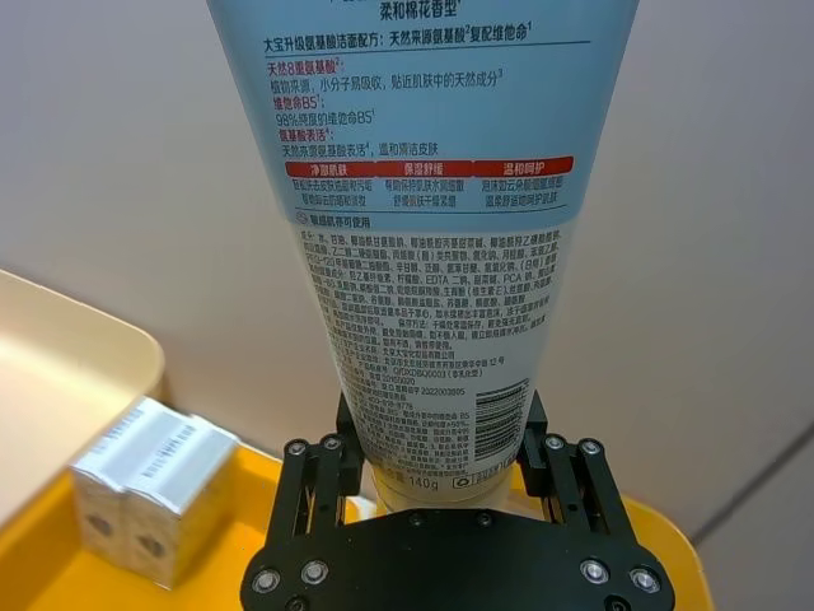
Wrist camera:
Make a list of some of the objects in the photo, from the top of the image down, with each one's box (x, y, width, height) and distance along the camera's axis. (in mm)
- beige plastic bin: [0, 270, 163, 254], 444 mm
- small cardboard box: [71, 398, 113, 168], 280 mm
- small cardboard box: [126, 416, 112, 172], 279 mm

